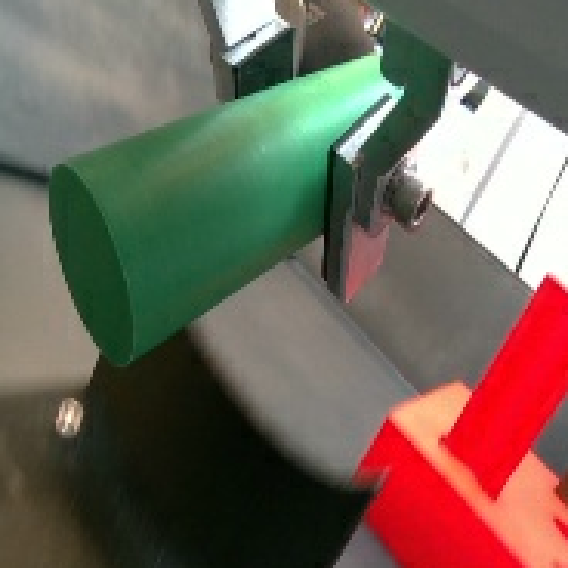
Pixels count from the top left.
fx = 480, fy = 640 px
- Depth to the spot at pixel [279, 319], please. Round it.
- 45 centimeters.
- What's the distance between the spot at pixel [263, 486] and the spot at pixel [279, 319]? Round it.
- 29 centimeters.
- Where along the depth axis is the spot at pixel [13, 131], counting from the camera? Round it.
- 32 centimeters.
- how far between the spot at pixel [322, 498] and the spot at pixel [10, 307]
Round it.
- 17 centimeters.
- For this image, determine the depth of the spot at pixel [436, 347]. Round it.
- 56 centimeters.
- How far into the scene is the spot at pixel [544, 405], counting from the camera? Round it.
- 27 centimeters.
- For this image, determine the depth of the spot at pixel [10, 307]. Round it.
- 23 centimeters.
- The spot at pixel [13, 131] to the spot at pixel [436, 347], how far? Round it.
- 45 centimeters.
